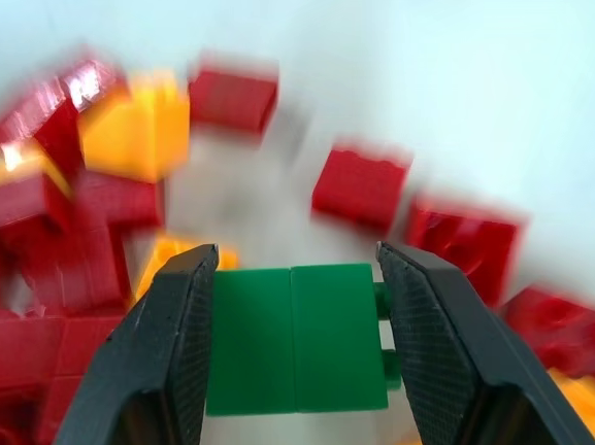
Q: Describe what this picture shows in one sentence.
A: A gripper with two dark fingers holds a green block piece above a pale surface scattered with red and yellow-orange blocks.
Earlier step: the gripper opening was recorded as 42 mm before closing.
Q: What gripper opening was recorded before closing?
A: 42 mm
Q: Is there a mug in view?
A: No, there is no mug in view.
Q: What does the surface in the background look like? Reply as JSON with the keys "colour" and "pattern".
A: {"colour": "pale whitish grey", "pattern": "plain"}
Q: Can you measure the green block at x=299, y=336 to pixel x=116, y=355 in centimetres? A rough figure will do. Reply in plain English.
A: Between the green block at x=299, y=336 and pixel x=116, y=355, the distance is 4 cm.
